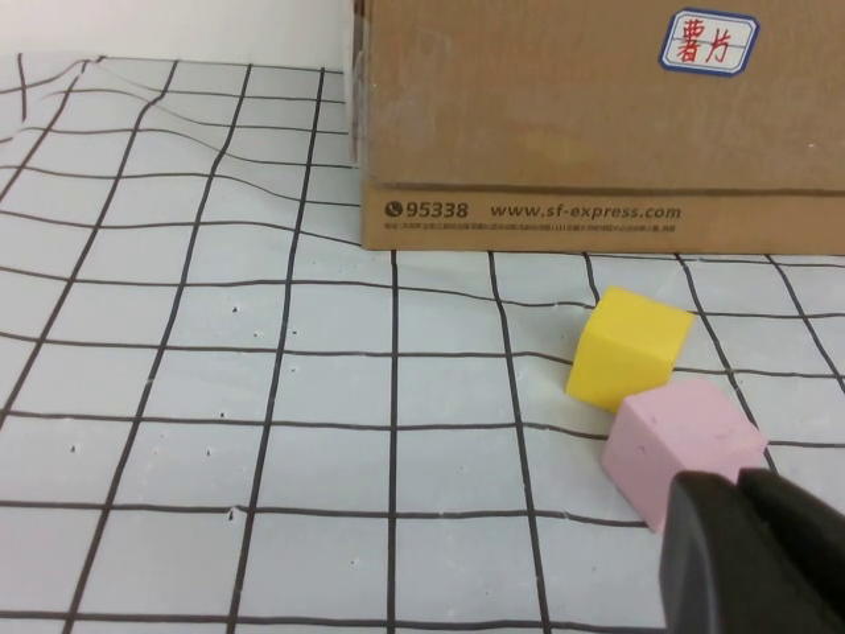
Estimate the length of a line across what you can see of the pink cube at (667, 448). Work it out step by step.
Actual size ≈ 4.9 cm
Opposite edges: (615, 483), (733, 405)
Size in the image = √((733 − 615)² + (483 − 405)²) = 141 px
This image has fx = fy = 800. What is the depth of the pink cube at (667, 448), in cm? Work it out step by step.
Depth = focal length × actual size ÷ size in the image = 800 × 4.9 ÷ 141 = 27.8 cm
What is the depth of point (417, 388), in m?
0.322
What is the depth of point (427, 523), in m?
0.275
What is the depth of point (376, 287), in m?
0.368
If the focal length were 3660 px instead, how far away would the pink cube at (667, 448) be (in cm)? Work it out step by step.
Depth = focal length × actual size ÷ size in the image = 3660 × 4.9 ÷ 141 = 127.2 cm
